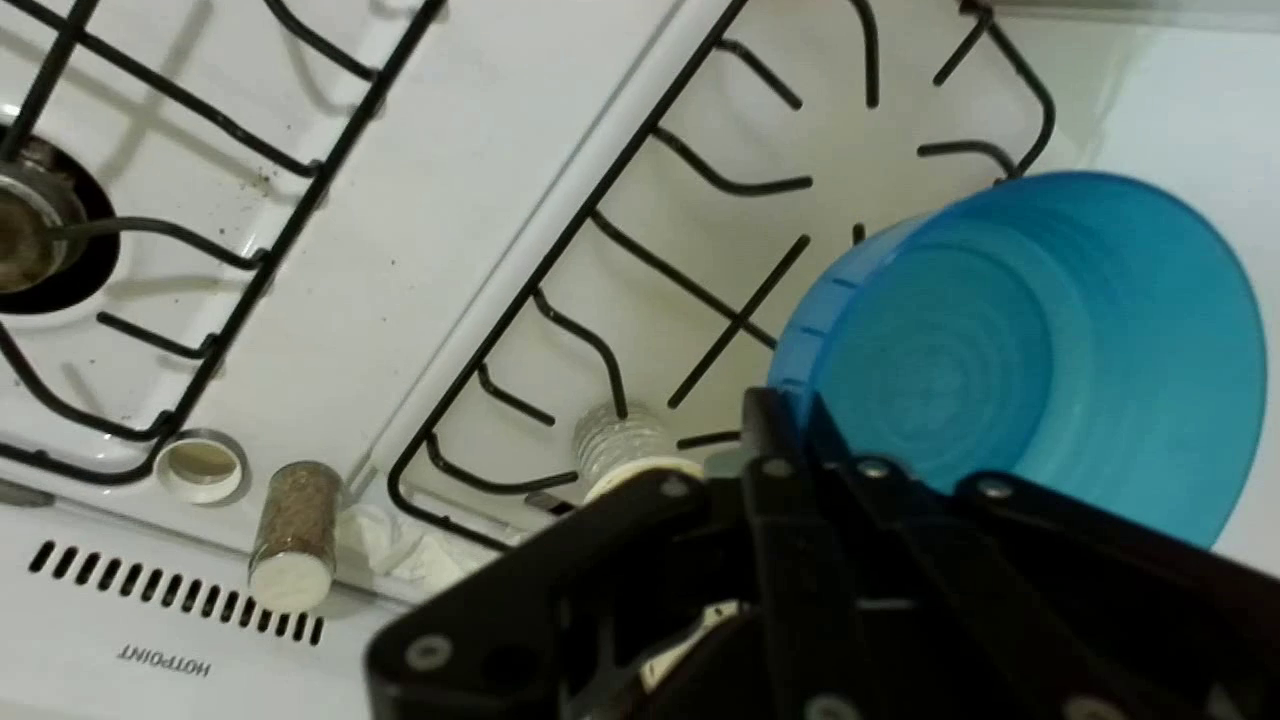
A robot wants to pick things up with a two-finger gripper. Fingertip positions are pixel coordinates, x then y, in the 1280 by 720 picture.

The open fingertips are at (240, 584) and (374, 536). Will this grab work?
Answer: Yes

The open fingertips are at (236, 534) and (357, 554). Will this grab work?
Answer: Yes

